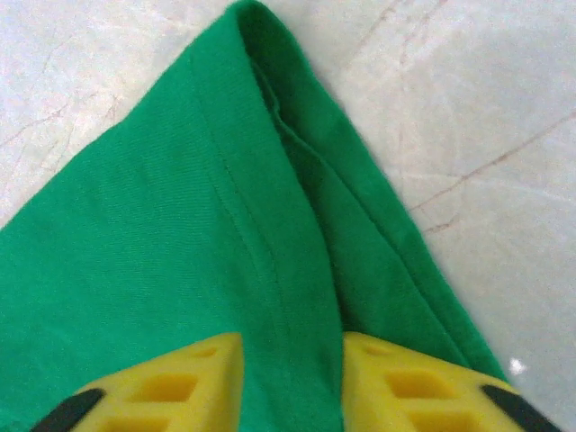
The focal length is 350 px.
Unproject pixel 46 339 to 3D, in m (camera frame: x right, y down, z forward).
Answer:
(-0.102, 0.053, 0.151)

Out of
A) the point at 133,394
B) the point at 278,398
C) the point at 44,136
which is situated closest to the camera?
the point at 133,394

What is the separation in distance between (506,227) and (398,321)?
0.097 feet

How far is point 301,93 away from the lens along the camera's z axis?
3.03 inches

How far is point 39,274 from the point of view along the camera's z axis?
0.455 feet

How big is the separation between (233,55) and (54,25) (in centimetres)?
7.3

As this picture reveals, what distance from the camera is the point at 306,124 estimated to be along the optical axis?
78 mm

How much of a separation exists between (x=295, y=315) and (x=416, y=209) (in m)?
0.04

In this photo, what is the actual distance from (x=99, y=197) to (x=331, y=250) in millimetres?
75

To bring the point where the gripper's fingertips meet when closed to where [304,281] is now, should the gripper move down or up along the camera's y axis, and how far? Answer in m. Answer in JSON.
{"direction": "up", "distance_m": 0.020}

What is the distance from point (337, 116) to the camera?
7.7 centimetres

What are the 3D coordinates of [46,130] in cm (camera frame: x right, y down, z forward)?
(-8.5, -3.1, 12.5)

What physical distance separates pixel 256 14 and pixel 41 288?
13.3cm

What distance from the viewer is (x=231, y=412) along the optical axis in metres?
0.08

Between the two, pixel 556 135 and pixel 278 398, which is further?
pixel 278 398

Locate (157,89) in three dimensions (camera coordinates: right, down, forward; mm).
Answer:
(-32, -33, 91)

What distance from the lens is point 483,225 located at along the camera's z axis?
0.07 m

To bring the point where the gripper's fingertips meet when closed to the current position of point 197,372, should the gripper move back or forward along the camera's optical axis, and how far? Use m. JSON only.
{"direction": "back", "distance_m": 0.023}

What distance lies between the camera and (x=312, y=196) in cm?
7.9

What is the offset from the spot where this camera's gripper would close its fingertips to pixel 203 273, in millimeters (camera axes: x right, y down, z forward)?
(-24, -19, 7)

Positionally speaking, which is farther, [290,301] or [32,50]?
[32,50]

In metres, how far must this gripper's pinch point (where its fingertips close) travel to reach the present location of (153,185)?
0.06

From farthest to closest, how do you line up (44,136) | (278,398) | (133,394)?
(44,136) > (278,398) > (133,394)

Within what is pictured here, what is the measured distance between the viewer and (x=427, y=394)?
0.232 feet

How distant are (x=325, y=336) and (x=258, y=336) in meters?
0.02

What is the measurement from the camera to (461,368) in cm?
6.9

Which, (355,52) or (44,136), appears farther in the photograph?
(44,136)
